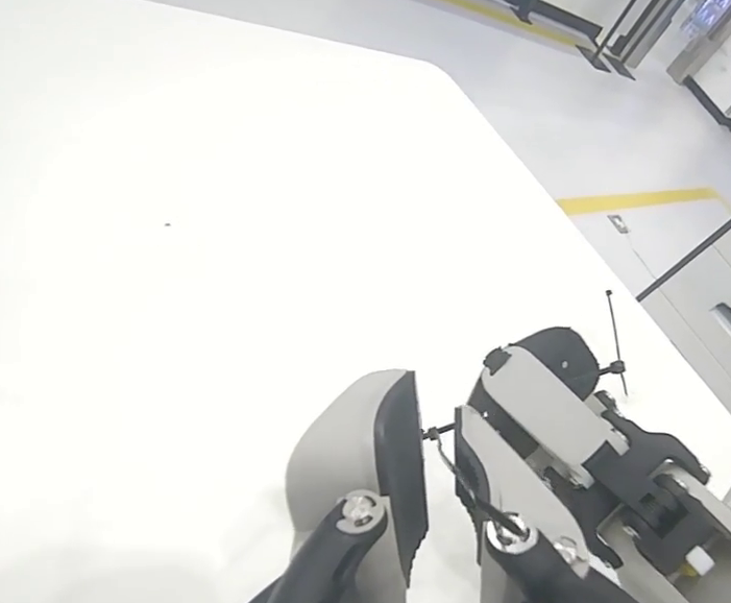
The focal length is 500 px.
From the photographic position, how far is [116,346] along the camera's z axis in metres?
0.243

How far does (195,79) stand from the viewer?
39.2 cm

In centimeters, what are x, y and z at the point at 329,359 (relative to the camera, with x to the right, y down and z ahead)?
(-2.1, 3.5, 28.8)

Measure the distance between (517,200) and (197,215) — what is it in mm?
327

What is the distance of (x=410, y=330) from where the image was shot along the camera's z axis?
0.331 meters

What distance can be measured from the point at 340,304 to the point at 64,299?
14.4cm

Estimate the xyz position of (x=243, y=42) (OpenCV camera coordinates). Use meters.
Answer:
(-0.094, -0.201, 0.446)

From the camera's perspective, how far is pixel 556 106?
7.936 feet

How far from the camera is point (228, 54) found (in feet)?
1.401

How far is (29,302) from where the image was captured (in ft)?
0.788

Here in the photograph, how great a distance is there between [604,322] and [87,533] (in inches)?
17.13

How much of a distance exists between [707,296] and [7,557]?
114.6 cm

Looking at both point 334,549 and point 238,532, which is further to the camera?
point 238,532

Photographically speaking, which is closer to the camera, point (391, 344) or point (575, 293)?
point (391, 344)

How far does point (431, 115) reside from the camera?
20.80 inches

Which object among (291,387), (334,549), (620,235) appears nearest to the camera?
(334,549)

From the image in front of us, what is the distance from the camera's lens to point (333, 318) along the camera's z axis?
1.013ft
